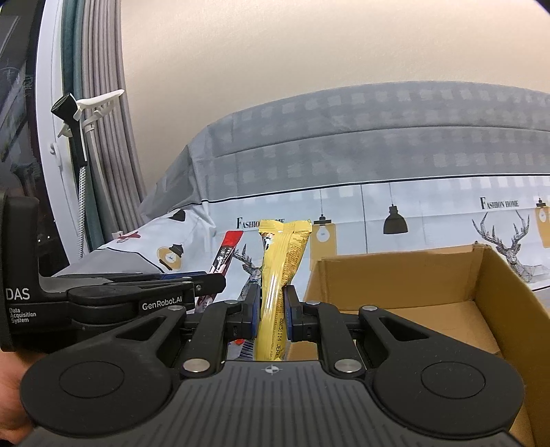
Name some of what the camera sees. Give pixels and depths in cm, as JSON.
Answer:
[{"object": "red stick", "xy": [227, 254], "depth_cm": 25.6}, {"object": "white hook", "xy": [104, 99], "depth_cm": 59.9}, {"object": "yellow snack packet", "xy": [280, 272], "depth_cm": 13.9}]

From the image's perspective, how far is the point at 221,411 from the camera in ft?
0.14

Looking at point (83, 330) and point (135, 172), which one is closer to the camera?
point (83, 330)

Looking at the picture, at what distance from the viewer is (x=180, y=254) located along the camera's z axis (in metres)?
0.55

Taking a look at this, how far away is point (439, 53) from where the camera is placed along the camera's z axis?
522mm

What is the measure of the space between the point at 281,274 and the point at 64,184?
120.6 cm

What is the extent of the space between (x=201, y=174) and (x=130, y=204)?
19.03 inches

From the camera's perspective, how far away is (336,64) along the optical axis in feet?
2.15

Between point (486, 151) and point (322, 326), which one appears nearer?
point (322, 326)

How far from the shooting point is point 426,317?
0.33 meters

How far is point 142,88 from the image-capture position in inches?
35.11

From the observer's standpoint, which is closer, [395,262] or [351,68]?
[395,262]

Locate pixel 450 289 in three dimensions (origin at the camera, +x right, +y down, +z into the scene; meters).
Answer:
(0.284, 0.095, 0.333)

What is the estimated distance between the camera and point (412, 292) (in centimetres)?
35.4

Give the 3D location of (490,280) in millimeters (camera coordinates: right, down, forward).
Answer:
(326, 76, 275)

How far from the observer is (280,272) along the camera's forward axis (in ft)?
0.46

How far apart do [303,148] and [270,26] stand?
492mm

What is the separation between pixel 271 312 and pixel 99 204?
93.3 centimetres
